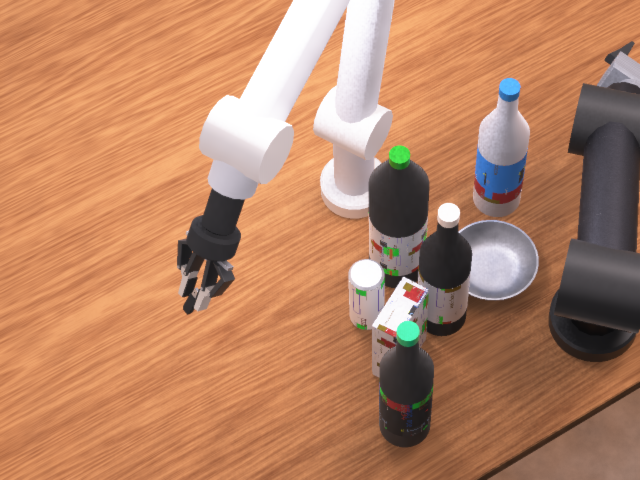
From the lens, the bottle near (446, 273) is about 2.31 meters away.
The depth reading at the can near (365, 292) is 2.37 meters.
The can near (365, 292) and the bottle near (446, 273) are 0.13 meters apart.
